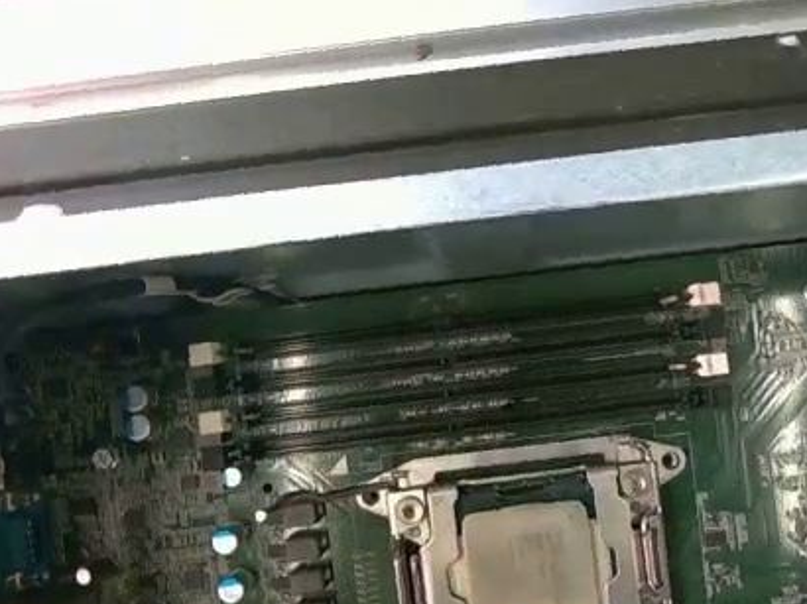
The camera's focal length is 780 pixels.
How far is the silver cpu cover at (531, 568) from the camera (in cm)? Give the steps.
True size ≈ 8.2 cm
Endpoints: (398, 582), (666, 554)
Size in pixels = √((666 − 398)² + (582 − 554)²) = 269 px
Distance = focal length × true size ÷ size in pixels = 780 × 8.2 ÷ 269 = 23.8 cm
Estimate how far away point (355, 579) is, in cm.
24.3
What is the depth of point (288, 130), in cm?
9.4
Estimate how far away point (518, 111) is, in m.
0.09
